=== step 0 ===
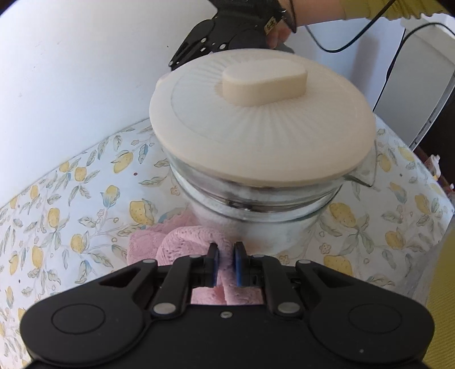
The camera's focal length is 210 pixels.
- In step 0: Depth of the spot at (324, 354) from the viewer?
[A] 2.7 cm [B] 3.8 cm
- B
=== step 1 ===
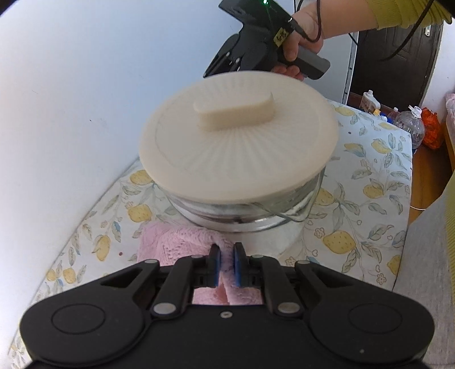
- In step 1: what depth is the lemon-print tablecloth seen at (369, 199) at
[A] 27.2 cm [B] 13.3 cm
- A
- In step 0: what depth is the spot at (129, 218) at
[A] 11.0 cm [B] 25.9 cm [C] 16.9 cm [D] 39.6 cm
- B
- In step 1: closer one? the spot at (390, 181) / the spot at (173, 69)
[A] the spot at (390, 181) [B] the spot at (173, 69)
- A
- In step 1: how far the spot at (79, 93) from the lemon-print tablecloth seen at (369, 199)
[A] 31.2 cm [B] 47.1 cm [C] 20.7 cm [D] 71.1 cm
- B
